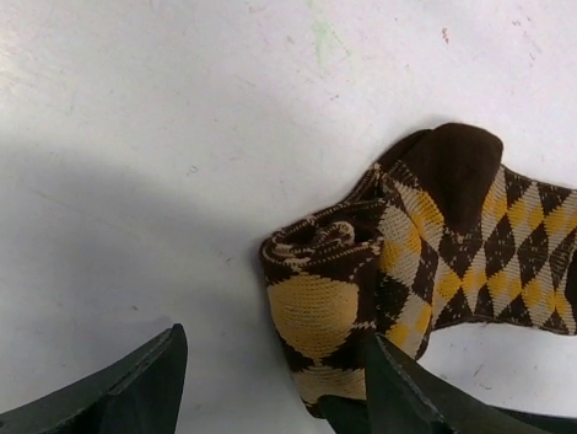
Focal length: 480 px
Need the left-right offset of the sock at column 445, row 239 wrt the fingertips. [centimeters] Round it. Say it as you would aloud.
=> seven centimetres right
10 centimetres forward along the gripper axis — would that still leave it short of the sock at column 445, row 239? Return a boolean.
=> false
